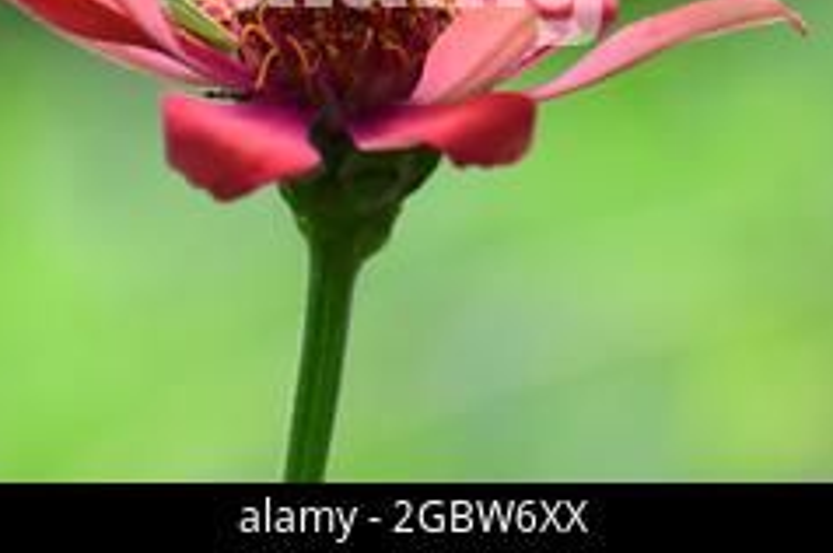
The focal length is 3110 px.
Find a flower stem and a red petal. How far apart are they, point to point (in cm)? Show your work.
Flower stem: pixel (334, 267), depth: about 19.1 cm
Red petal: pixel (670, 36), depth: about 19.3 cm
Gap in the image plane: about 2.5 cm
Depth gap = 19.3 - 19.1 = 0.2 cm
Straight-line distance = sqrt(gap in the image plane^2 + depth gap^2) = sqrt(2.5^2 + 0.2^2) = 2.5 cm
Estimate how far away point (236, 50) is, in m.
0.209
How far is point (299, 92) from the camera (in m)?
0.206
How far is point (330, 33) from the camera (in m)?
0.210
